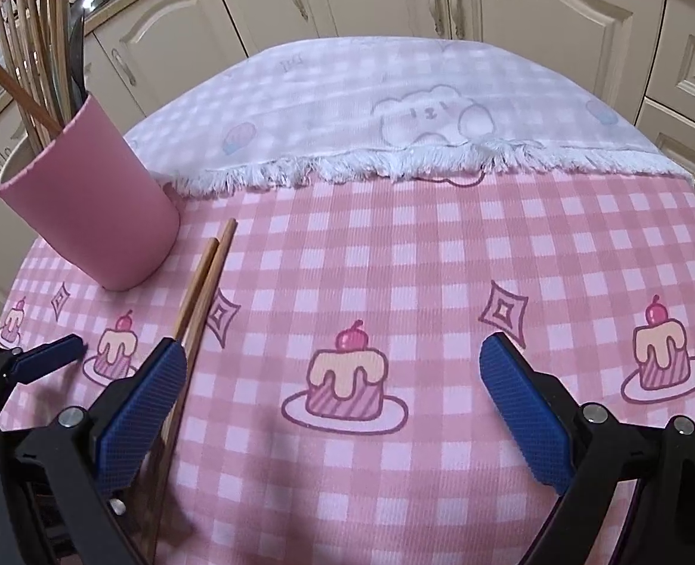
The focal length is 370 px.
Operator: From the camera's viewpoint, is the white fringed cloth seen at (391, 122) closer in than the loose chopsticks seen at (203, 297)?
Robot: No.
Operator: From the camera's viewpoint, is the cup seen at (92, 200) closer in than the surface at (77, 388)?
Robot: Yes.
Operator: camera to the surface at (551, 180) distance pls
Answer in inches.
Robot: 7.3
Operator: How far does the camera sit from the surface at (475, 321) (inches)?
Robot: 6.4
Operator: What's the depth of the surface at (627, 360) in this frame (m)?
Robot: 0.132
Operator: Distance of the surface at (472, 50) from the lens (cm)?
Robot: 25.8
